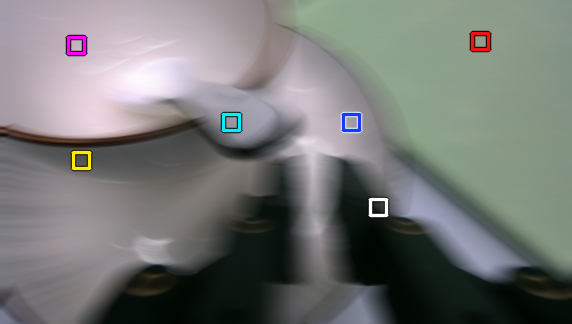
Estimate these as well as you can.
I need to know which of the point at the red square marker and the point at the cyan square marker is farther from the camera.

The point at the red square marker

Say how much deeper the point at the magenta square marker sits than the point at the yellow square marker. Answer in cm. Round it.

Roughly 5cm

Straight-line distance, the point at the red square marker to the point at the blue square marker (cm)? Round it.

Roughly 15cm

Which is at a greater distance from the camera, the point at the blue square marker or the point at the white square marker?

The point at the blue square marker

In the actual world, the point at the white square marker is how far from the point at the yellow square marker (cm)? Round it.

Roughly 9cm

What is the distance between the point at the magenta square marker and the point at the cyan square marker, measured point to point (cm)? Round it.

Roughly 12cm

